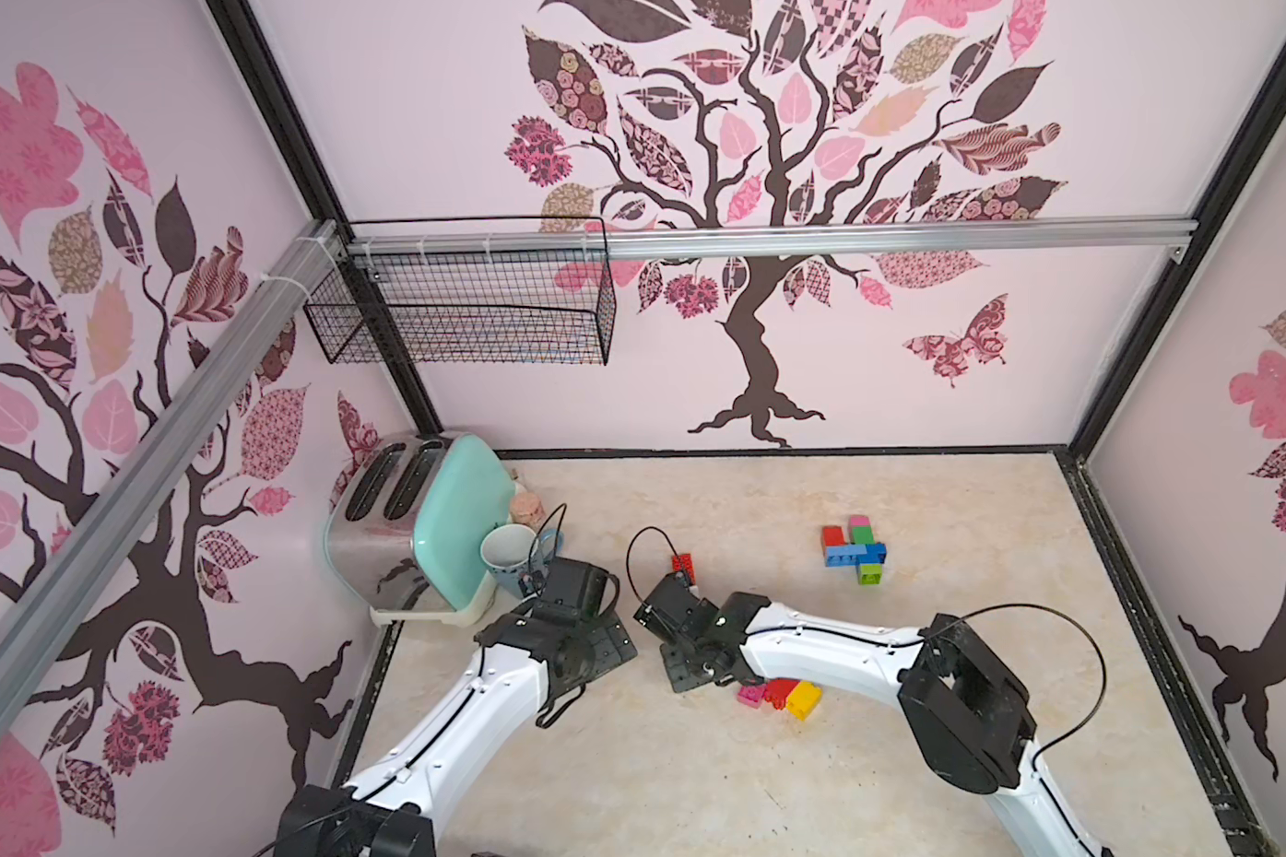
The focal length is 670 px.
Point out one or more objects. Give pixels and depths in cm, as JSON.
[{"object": "blue long lego brick", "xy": [855, 554], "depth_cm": 105.7}, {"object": "mint green toaster", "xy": [406, 524], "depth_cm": 89.4}, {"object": "pink patterned small jar", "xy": [525, 509], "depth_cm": 101.0}, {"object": "blue floral mug", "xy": [515, 550], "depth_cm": 100.6}, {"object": "black wire basket", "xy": [540, 291], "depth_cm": 96.0}]
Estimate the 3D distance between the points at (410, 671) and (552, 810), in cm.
30.4
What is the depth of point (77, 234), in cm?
57.5
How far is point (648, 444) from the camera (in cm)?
127.6
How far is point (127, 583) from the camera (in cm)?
62.5
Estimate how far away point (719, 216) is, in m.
0.943
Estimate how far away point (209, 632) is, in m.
0.721
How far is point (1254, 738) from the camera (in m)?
0.886
